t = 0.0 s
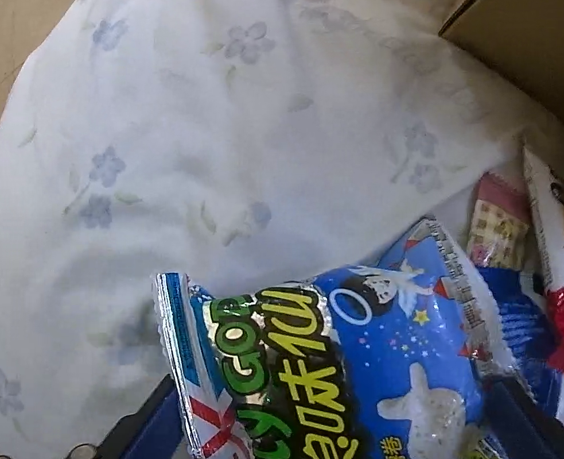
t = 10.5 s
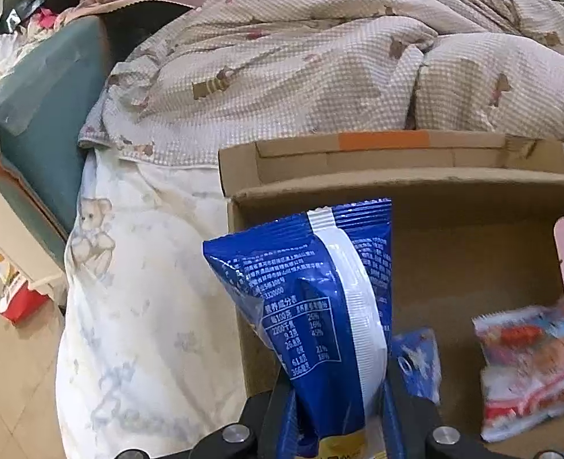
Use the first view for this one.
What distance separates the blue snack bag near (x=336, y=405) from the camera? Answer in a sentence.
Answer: The estimated depth of the blue snack bag near (x=336, y=405) from the camera is 0.082 metres.
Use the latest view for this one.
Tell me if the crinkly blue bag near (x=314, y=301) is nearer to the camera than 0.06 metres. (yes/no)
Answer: No.
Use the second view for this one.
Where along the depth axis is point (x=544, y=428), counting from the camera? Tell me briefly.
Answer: Point (x=544, y=428) sits 0.174 metres from the camera.
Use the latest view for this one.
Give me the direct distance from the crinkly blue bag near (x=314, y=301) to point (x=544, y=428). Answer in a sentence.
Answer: Going straight from the crinkly blue bag near (x=314, y=301) to point (x=544, y=428) covers 0.230 metres.
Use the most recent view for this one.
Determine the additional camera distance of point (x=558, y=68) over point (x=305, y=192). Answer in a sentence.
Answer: The offset in depth of point (x=558, y=68) relative to point (x=305, y=192) is 0.135 metres.
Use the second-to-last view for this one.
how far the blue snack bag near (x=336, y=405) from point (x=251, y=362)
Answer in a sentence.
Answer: Taking depth into account, the blue snack bag near (x=336, y=405) and point (x=251, y=362) are 0.025 metres apart.
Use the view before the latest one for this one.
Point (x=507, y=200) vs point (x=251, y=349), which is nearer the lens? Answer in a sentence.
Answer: Comparing how far point (x=507, y=200) and point (x=251, y=349) are from the camera, the nearer is point (x=251, y=349).
